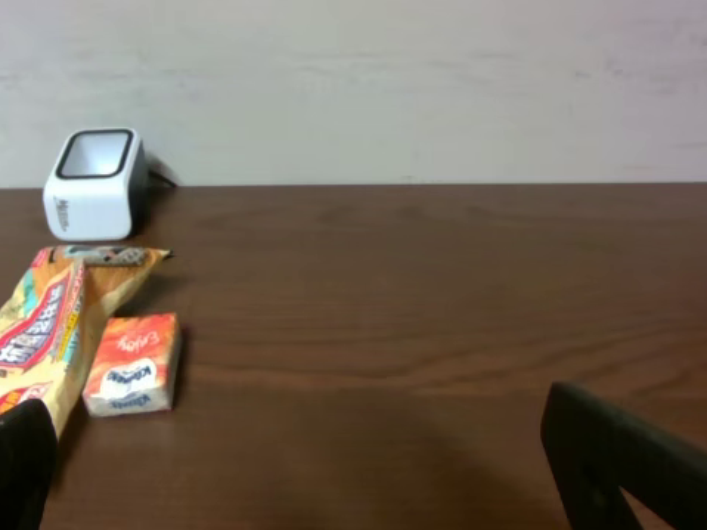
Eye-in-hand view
(1) The white barcode scanner would end up on which side, left or right, if the picture were turned through 360°?
Solution: left
(2) Which way should the camera pan to bring the yellow snack bag near 21,359 to the centre of the view, left or right?
Solution: left
(3) Scanning this image left to right, as in English, would you reach the yellow snack bag near 21,359 before or after the centre?
Solution: before
(4) If the white barcode scanner were reflected across the gripper in the camera view, which side of the gripper would it end up on, right or left?
Solution: right
